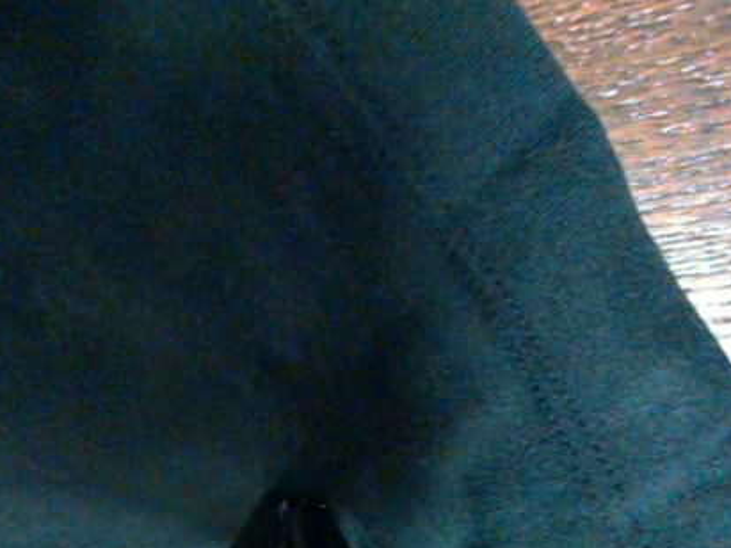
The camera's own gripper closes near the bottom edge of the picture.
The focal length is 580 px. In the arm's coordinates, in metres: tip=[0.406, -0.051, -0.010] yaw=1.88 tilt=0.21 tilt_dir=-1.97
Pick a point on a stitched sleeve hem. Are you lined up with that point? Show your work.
Stitched sleeve hem: pixel (653, 445)
Where the gripper would land: (293, 520)
Offset right in the image ≈ 0.051 m
Offset up in the image ≈ 0.022 m
Image right, in the arm's axes = (cos(yaw), sin(yaw)) = (cos(1.88), sin(1.88)) = (-0.304, 0.953)
Image up, in the arm's axes = (-sin(yaw), cos(yaw)) = (-0.953, -0.304)
Move = offset right * image right + offset up * image up = 0.051 * (-0.304, 0.953) + 0.022 * (-0.953, -0.304) = (-0.036, 0.042) m
Target = tip + move = (0.406, -0.051) + (-0.036, 0.042) = (0.370, -0.009) m
Distance to move = sqrt((-0.036)^2 + 0.042^2) = 0.055 m
Lined up (within 0.02 m)? 0.055 >= 0.02, so no
